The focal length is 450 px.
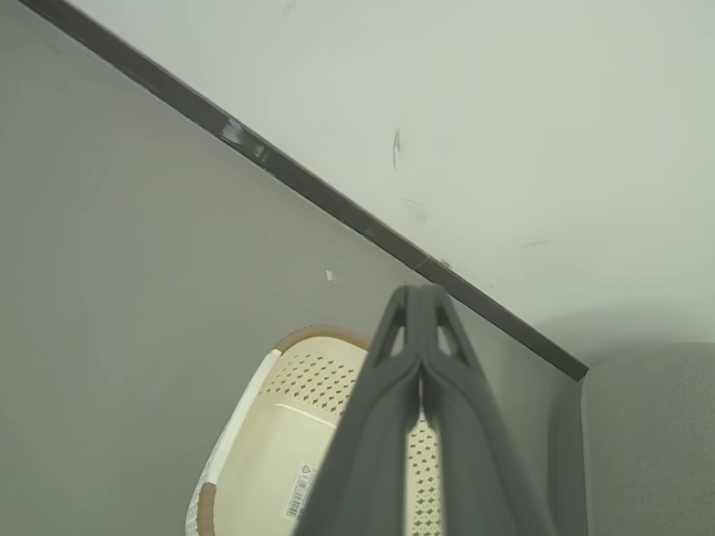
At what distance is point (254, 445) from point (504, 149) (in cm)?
45.8

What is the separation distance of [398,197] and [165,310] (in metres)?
0.344

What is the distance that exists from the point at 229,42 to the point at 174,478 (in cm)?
50.8

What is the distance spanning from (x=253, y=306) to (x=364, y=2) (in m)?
0.389

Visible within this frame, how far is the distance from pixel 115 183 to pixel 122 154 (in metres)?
0.047

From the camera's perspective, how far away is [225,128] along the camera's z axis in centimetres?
68.5

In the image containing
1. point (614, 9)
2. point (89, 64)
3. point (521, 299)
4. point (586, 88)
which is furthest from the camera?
point (521, 299)

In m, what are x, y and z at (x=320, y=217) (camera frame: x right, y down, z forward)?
(-0.057, -0.079, 0.722)

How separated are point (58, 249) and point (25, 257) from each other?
30mm

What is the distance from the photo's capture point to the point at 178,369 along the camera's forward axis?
51.6cm

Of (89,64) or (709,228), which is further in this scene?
(89,64)

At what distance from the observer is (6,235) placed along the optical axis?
0.494 m

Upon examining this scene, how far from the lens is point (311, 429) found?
542 millimetres

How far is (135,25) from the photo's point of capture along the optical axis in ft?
2.030

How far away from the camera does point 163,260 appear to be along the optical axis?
0.565m

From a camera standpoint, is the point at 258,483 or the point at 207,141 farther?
the point at 207,141

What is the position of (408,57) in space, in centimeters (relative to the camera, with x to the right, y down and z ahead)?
(6.1, -25.5, 52.3)

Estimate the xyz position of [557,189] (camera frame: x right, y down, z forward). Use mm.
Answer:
(273, -107, 577)

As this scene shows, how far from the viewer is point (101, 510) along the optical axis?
428 millimetres

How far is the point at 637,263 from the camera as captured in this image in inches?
24.26

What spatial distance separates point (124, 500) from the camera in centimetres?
43.9

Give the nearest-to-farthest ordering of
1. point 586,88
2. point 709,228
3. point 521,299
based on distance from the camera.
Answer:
point 586,88 < point 709,228 < point 521,299

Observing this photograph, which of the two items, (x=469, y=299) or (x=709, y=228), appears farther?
(x=469, y=299)
